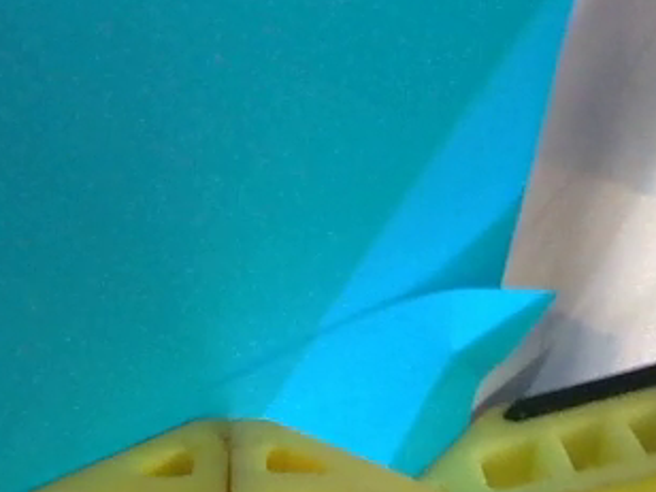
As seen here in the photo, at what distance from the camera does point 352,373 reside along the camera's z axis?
0.115 m

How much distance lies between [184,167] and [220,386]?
0.028 m

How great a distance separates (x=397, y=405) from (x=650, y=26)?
8.9 cm

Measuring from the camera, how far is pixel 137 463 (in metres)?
0.081

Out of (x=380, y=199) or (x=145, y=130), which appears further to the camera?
(x=380, y=199)

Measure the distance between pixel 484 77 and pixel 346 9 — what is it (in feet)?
0.116

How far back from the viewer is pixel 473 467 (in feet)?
0.477

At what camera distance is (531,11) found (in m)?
0.120

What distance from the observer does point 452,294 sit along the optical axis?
0.435 ft

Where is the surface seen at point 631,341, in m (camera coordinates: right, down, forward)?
(0.077, 0.024, 0.231)

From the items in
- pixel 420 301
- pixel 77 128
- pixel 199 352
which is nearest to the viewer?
pixel 77 128

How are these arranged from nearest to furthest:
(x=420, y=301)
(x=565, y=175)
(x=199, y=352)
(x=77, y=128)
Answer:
(x=77, y=128)
(x=199, y=352)
(x=420, y=301)
(x=565, y=175)

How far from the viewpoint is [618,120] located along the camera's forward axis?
16.7 centimetres

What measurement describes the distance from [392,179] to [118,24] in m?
0.051

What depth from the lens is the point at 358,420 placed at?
0.399 feet

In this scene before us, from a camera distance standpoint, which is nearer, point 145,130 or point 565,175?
point 145,130

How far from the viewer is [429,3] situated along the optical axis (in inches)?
3.90

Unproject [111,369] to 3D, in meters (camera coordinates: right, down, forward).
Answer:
(-0.020, 0.011, 0.078)

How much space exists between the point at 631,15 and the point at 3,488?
0.131 metres

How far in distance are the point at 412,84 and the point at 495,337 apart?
6.0cm

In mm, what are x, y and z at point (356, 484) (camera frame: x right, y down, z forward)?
(2, 21, 78)

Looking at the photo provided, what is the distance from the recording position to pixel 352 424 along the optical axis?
12.0 centimetres

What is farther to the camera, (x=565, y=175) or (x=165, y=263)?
(x=565, y=175)
